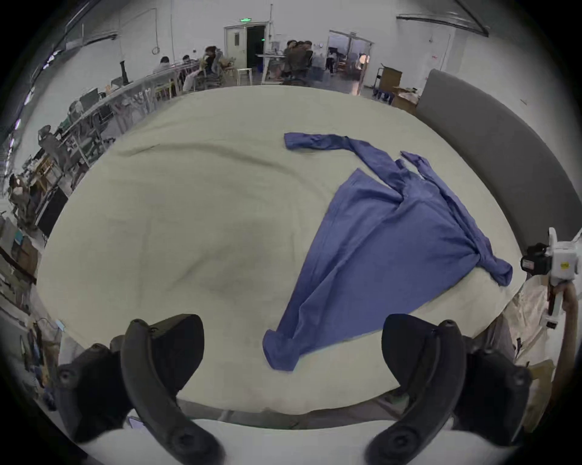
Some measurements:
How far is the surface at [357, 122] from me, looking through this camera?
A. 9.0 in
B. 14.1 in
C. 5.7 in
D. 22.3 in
D. 22.3 in

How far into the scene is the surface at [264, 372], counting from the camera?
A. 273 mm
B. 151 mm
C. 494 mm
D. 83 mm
B. 151 mm

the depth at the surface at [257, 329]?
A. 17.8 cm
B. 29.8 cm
A. 17.8 cm

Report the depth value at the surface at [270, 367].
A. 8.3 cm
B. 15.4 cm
B. 15.4 cm

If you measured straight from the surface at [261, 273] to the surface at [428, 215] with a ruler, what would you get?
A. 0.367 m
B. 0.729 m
A. 0.367 m

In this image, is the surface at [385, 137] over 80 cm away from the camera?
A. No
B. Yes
A. No

